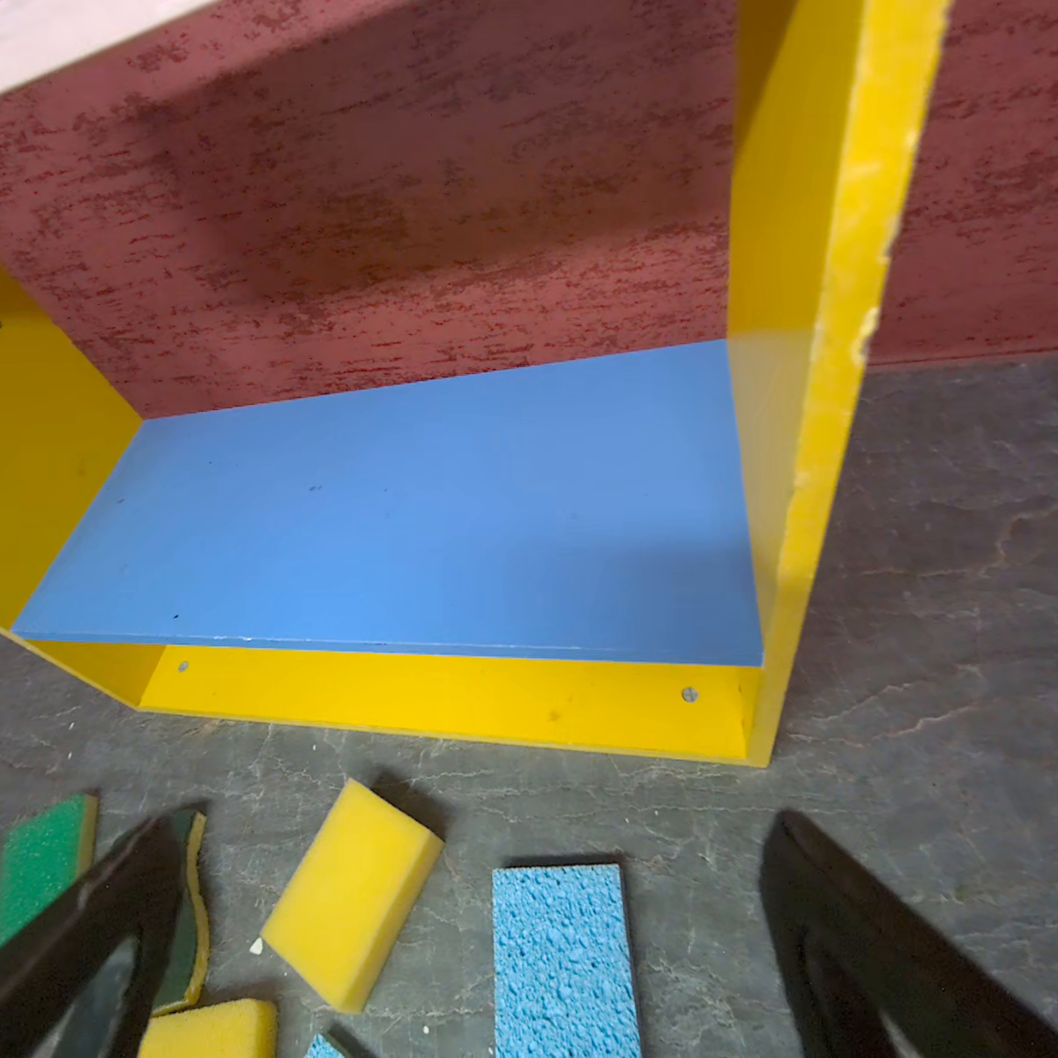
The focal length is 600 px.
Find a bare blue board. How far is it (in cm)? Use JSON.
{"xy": [503, 512], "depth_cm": 34.6}
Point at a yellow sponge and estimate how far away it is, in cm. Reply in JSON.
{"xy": [357, 883], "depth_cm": 36.5}
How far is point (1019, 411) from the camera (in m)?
0.438
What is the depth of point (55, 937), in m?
0.070
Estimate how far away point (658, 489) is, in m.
0.322
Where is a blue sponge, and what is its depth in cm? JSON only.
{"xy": [562, 938], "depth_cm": 33.1}
